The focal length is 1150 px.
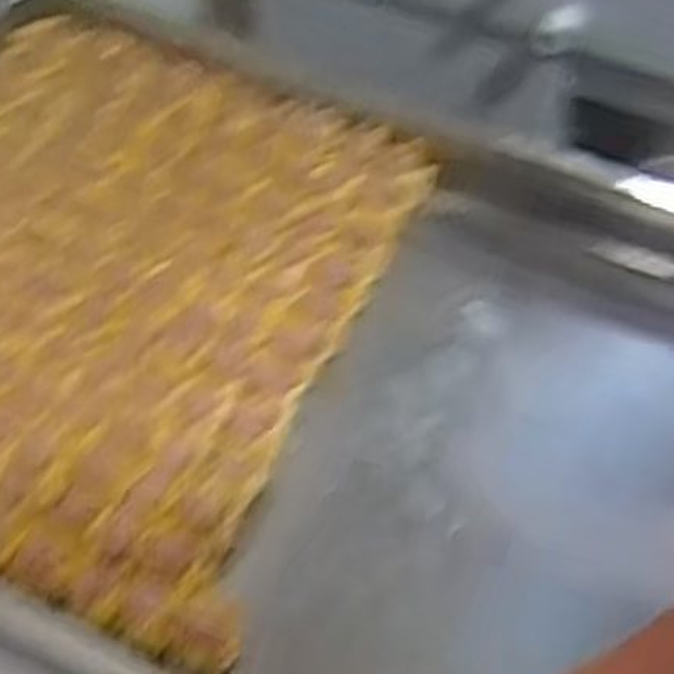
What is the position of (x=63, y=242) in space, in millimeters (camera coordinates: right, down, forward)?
(-162, -56, 676)

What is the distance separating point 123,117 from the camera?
28.01 inches

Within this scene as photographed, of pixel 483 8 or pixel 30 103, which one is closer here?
pixel 30 103

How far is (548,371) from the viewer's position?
0.67 m

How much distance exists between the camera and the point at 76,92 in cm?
71.8

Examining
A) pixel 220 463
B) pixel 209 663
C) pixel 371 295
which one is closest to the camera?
pixel 209 663

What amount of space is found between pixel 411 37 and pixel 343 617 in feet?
1.68

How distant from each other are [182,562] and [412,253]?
0.24m

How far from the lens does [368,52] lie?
0.94 m

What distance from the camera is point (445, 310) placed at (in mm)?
680

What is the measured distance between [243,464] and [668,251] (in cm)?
28.5

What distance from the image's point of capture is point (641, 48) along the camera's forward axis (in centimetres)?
84.0

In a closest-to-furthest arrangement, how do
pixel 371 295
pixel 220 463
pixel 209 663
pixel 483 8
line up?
pixel 209 663, pixel 220 463, pixel 371 295, pixel 483 8

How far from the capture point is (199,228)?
2.233 ft

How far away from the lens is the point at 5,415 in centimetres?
61.0

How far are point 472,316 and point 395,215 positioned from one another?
77 mm

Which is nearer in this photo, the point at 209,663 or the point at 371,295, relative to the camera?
the point at 209,663

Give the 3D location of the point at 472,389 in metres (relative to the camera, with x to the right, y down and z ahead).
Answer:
(0.076, 0.029, 0.658)

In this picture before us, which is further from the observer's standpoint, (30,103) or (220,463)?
(30,103)

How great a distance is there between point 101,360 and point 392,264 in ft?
0.59

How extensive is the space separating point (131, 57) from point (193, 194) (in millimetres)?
125

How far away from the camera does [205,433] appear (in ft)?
2.00

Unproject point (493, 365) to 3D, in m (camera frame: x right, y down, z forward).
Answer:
(0.088, 0.016, 0.666)
